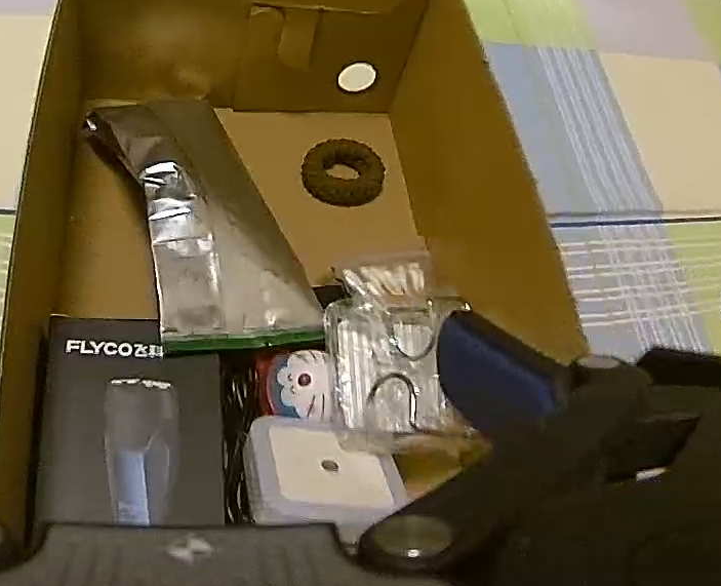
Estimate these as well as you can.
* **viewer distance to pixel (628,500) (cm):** 7.3
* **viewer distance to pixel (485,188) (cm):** 37.8
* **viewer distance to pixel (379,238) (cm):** 46.5
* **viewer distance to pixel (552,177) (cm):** 53.1
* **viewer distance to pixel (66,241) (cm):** 40.5
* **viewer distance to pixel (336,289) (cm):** 40.0
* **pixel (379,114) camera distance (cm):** 51.5
